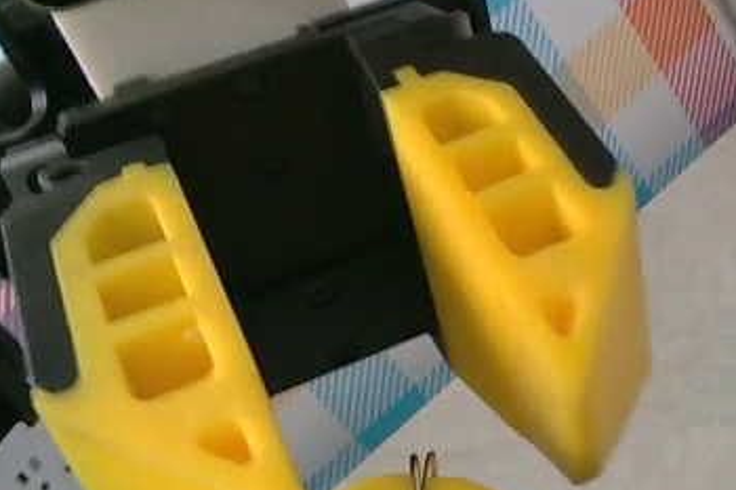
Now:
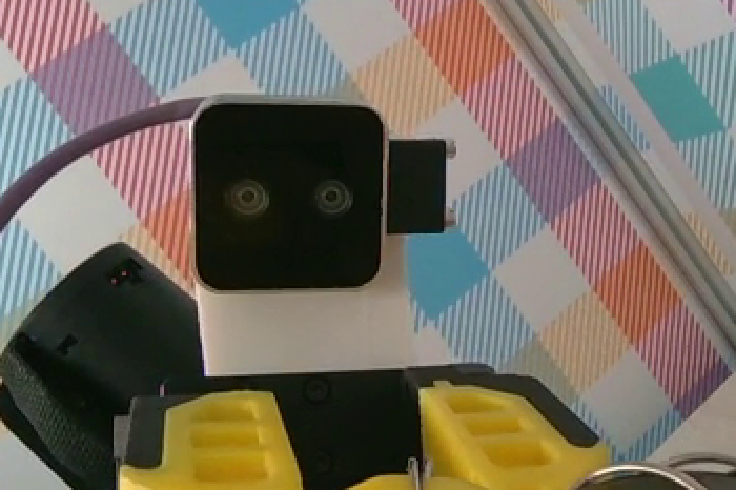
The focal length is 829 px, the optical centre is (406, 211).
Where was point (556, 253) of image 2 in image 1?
out of view
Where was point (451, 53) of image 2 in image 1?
out of view
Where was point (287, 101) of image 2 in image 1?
moved
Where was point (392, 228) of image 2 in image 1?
moved
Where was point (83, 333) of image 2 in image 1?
moved
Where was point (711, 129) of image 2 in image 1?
out of view
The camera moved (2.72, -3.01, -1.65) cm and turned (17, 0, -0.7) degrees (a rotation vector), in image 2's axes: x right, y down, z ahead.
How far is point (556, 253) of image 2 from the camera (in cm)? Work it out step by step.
Match in image 1: out of view, so can't triangulate
Estimated depth ≈ 93.1 cm
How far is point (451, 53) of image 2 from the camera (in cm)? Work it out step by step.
Match in image 1: out of view, so can't triangulate
Estimated depth ≈ 91.4 cm
